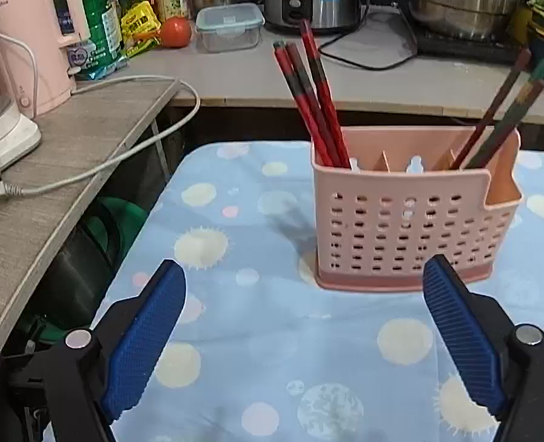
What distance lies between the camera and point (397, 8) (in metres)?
0.948

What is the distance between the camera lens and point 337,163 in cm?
30.4

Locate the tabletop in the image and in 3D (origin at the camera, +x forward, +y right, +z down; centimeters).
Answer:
(301,403), at (28.4, 2.2, 15.3)

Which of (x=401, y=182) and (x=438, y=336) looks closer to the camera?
(x=401, y=182)

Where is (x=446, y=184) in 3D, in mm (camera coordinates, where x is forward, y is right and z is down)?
(255, 129, -24)

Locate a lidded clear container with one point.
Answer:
[230, 27]

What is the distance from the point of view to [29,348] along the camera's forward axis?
43.8cm

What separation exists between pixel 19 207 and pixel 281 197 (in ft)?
1.096

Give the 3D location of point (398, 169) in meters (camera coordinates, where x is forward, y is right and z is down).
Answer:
(0.325, 0.116, -0.045)

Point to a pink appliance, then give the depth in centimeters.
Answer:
(37, 39), 48.0 centimeters

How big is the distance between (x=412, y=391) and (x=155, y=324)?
26.0cm

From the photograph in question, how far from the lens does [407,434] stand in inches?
9.87

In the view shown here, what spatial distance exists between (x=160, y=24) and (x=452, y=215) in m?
0.839

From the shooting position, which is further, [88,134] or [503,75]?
[503,75]

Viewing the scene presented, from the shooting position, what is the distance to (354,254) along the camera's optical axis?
32.7 centimetres

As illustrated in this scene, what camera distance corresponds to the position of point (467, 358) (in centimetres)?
8.0

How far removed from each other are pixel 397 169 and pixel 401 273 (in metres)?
0.099

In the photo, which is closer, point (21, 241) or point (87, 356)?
point (87, 356)

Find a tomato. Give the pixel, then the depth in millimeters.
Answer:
[175,31], 761 millimeters

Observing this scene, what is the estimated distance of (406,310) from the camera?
334 mm

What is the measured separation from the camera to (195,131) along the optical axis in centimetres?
73.8

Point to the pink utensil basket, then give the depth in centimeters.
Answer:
(398,221), 28.9 centimeters
